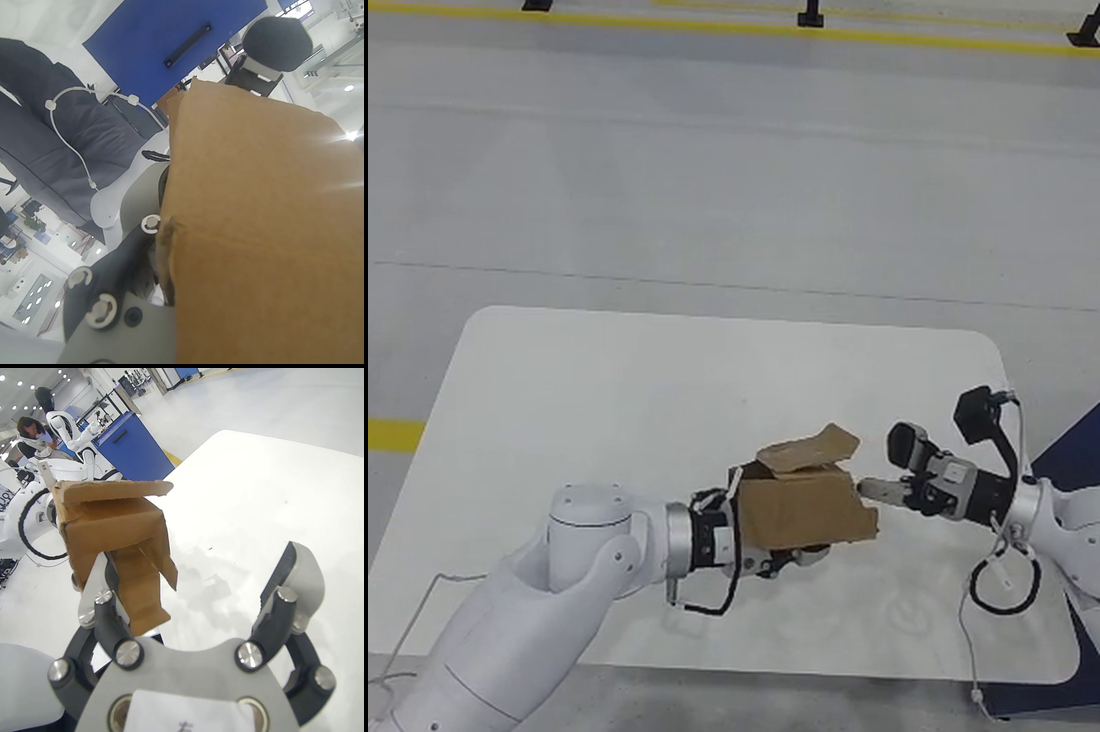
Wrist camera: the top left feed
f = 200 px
Tell me the distance from the camera to the point at <27, 290>.
Along the camera's viewing axis, the point at <27, 290> is 467.0 centimeters out.
If you measured straight from the point at <276, 2> to the point at <150, 274> with a ruler, what would you get?
The 3D distance between the point at <276, 2> and the point at <150, 274> comes to 604.6 centimeters.
How far is the point at <210, 360> away from the point at <34, 3>?
Measured in 3D, the distance from the point at <210, 360> to the point at <34, 3> is 37.3 centimeters.
